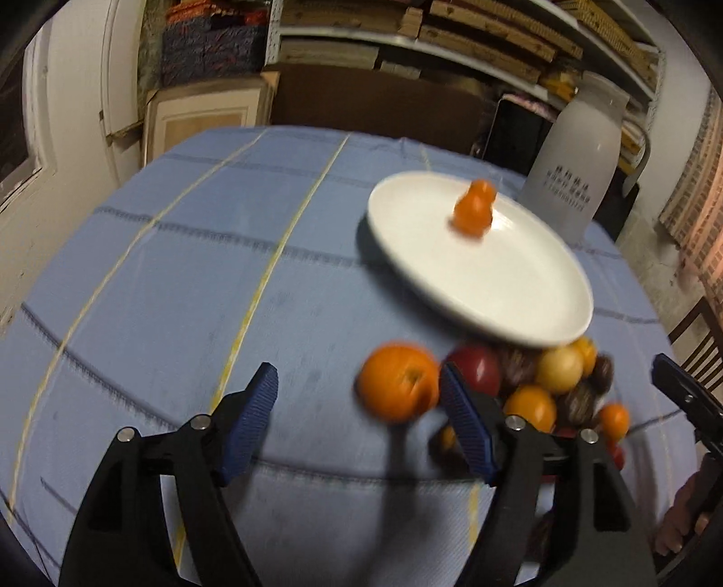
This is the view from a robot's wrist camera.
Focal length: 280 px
- Let me know the depth of the blue tablecloth at <181, 294>.
Options: 18.6 centimetres | 12.2 centimetres
- 18.6 centimetres
- Can you tell how far pixel <523, 310> is from the camera?
Options: 22.6 centimetres | 14.2 centimetres
- 22.6 centimetres
- What is the distance between the camera and pixel <397, 109>?
Options: 89.6 centimetres | 168.7 centimetres
- 89.6 centimetres
- i need the depth for pixel <288, 345>
Options: 17.6 centimetres | 30.6 centimetres
- 17.6 centimetres
- Is pixel <263, 228> less than 50 centimetres away from where the picture was taken?
Options: No | Yes
- Yes
- Tell me how far into the scene pixel <171, 258> sits, measured from the camera.
Options: 5.7 centimetres | 20.7 centimetres | 39.5 centimetres | 10.8 centimetres
- 20.7 centimetres
